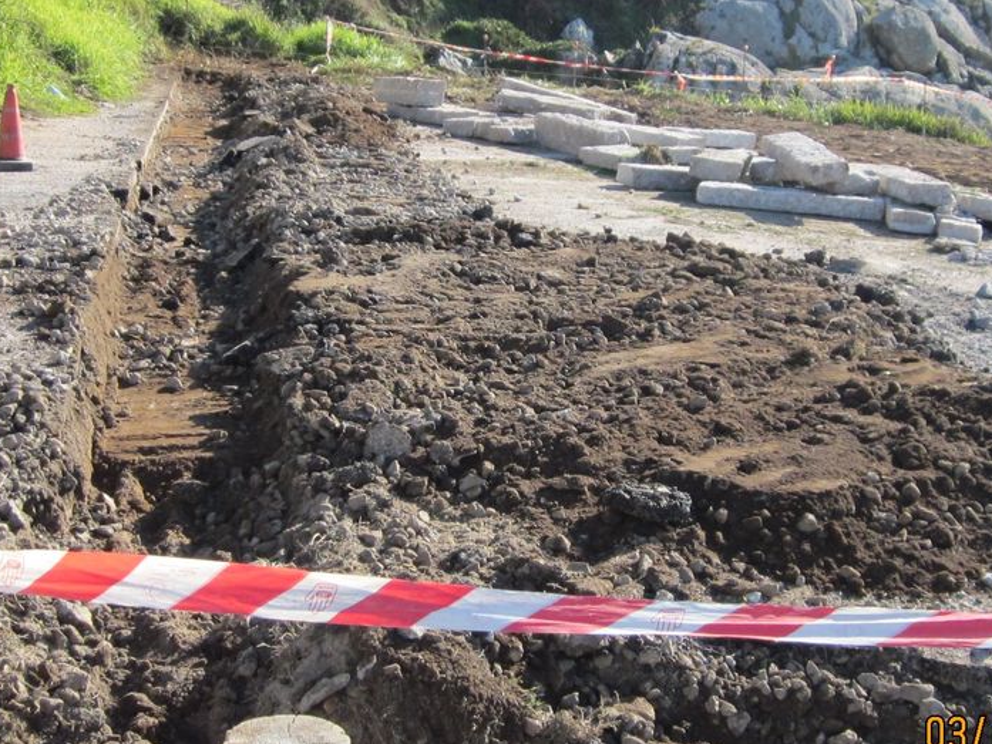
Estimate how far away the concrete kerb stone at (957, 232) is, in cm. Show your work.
Endpoints: (936, 226), (983, 232)
True size ≈ 41.0 cm
Apparent size = √((983 − 936)² + (232 − 226)²) = 47 px
Focal length ≈ 1290 px
Depth = focal length × true size ÷ apparent size = 1290 × 41.0 ÷ 47 = 1125.3 cm
